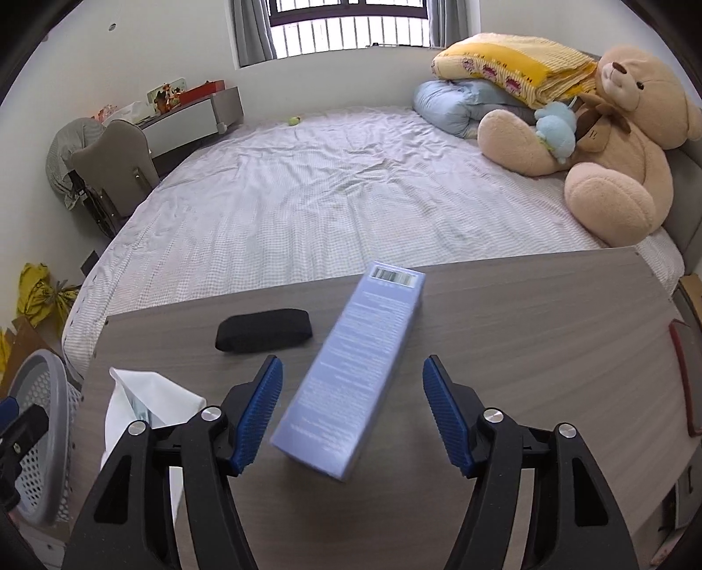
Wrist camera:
the blue toothpaste box real width	2 in
camera-to-blue toothpaste box distance	5 in
